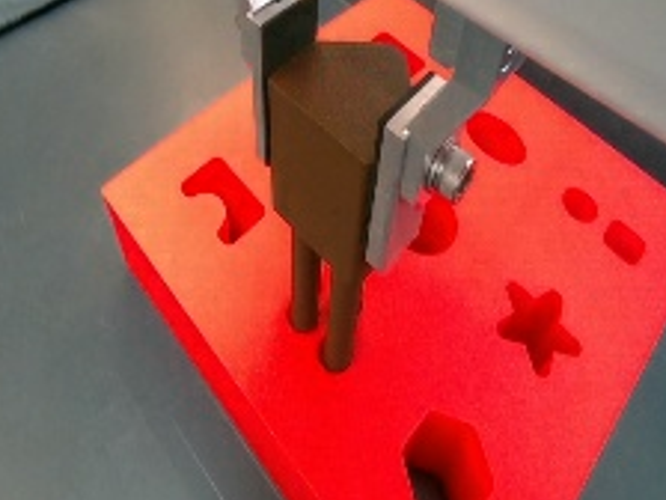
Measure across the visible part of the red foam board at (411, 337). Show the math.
Physical size ≈ 23.9 cm
Opposite edges: (254, 446), (646, 176)
Size in the image = √((646 − 254)² + (446 − 176)²) = 476 px
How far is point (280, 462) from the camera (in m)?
0.196
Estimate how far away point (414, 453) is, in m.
0.217
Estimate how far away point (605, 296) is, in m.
0.221
